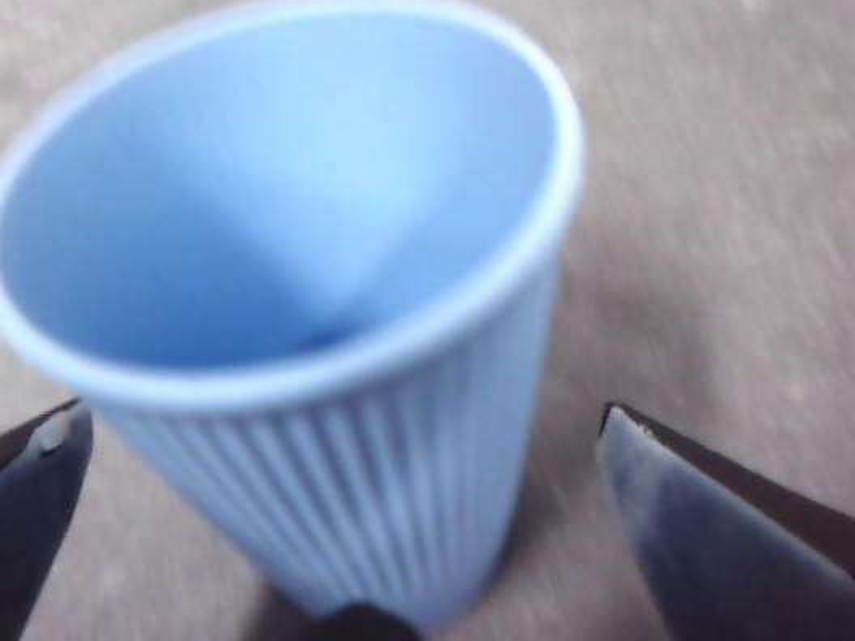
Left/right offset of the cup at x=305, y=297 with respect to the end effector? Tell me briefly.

For the cup at x=305, y=297: 10 mm to the left.

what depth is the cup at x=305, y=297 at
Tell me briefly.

Roughly 165 mm from the viewpoint.

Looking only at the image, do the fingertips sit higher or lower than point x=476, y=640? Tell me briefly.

In the image, the fingertips appear higher than point x=476, y=640.

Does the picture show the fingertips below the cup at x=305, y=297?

Yes.

